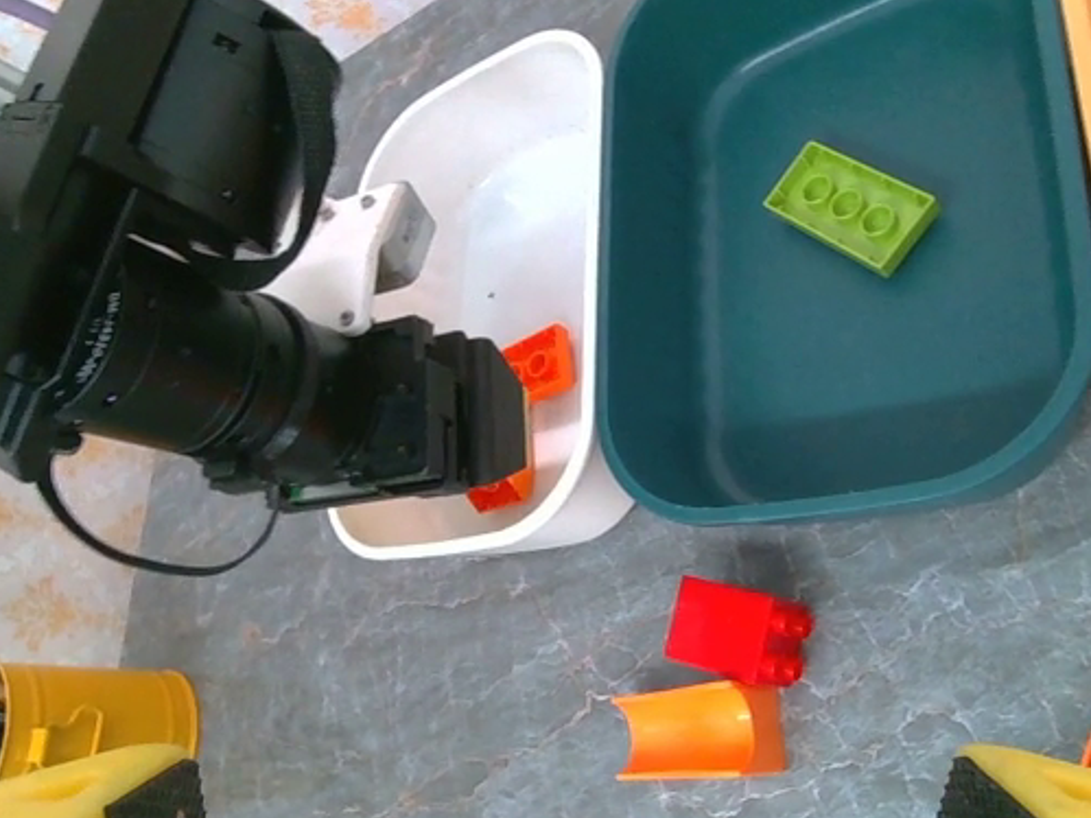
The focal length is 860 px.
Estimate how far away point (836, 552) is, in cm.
32.0
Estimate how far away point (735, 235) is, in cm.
37.7
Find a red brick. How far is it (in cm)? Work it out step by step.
Position in the image: (737, 630)
Edges: (673, 618), (804, 651)
Apparent span = √((804 - 673)² + (651 - 618)²) = 135 px
Real span ≈ 5.0 cm
Depth = focal length × real span / apparent span = 860 × 5.0 / 135 = 31.9 cm
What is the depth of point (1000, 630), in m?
0.28
